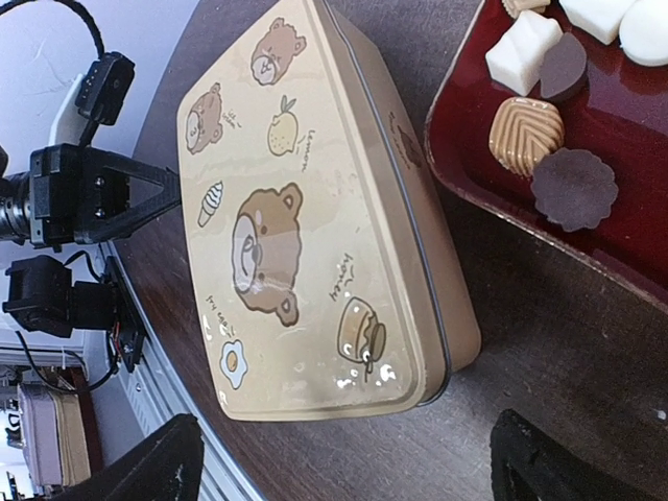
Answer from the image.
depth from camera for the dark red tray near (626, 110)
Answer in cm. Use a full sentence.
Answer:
The dark red tray near (626, 110) has a depth from the camera of 9.9 centimetres.
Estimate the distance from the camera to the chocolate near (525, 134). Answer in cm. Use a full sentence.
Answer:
The chocolate near (525, 134) lies at roughly 11.1 centimetres from the camera.
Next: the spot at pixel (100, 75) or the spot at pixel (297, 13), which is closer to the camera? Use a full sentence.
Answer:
Comparing the spot at pixel (100, 75) with the spot at pixel (297, 13), the nearer to the camera is the spot at pixel (297, 13).
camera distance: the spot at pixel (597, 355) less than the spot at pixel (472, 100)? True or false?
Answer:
True.
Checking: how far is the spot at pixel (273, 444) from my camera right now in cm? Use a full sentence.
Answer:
From where the picture was taken, the spot at pixel (273, 444) is about 19.8 centimetres away.
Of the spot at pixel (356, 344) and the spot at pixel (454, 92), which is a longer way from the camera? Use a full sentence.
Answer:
Of the spot at pixel (356, 344) and the spot at pixel (454, 92), the camera is farther from the spot at pixel (454, 92).
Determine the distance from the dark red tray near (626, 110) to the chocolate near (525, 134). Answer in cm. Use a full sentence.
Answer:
Between the dark red tray near (626, 110) and the chocolate near (525, 134), the distance is 4.8 centimetres.
